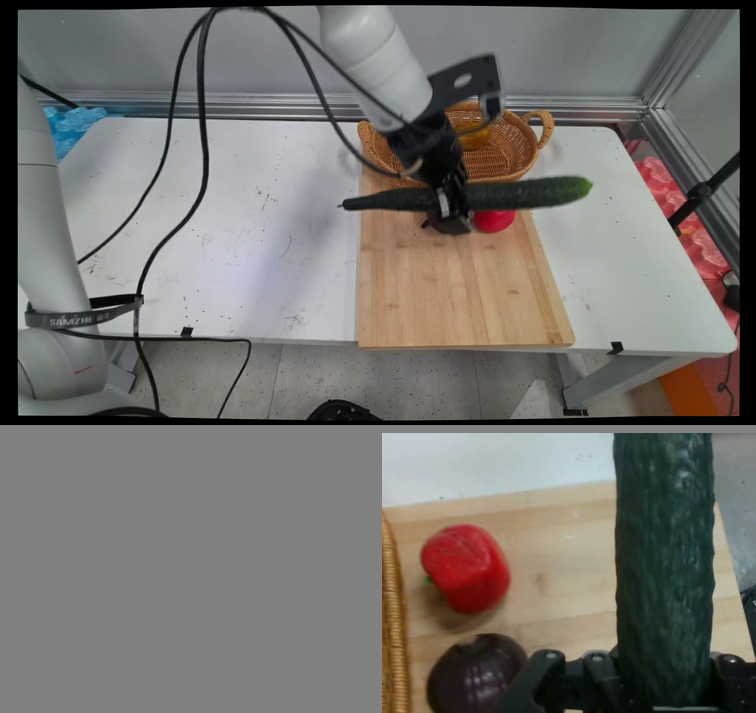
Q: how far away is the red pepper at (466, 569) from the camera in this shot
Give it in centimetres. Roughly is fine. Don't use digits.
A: Thirty-three centimetres
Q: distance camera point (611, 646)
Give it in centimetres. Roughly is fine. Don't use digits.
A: Thirty-seven centimetres
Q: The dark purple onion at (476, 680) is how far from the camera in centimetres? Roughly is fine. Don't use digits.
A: Thirty centimetres
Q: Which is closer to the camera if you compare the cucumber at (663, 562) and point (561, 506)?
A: The cucumber at (663, 562)
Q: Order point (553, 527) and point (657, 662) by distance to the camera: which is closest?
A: Point (657, 662)
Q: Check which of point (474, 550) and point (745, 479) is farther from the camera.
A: Point (745, 479)
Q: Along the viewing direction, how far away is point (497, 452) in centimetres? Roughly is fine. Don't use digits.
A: Forty-three centimetres
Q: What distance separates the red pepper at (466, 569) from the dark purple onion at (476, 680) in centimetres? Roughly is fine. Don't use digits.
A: Nine centimetres
